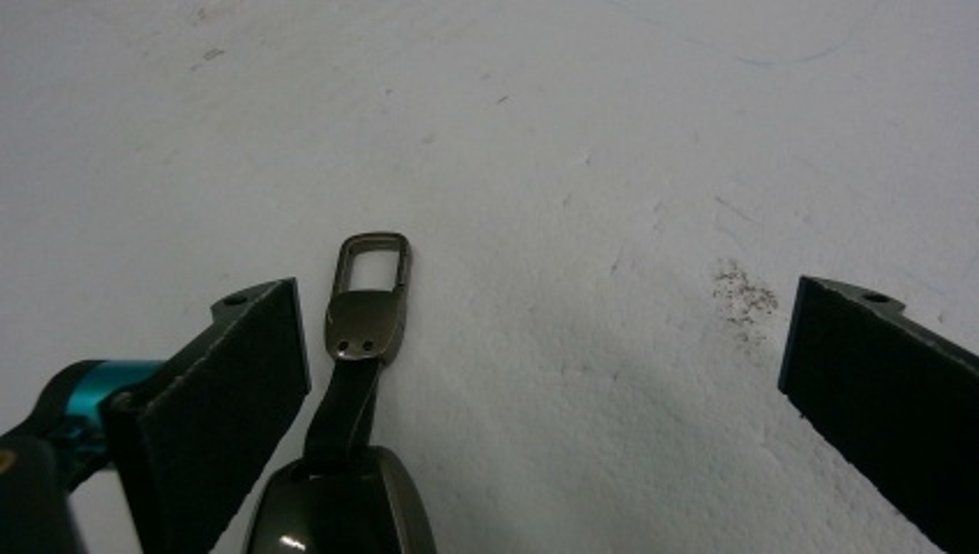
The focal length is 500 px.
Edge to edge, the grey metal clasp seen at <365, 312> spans 0.8 in.
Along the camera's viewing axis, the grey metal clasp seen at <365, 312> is 5.3 in out.
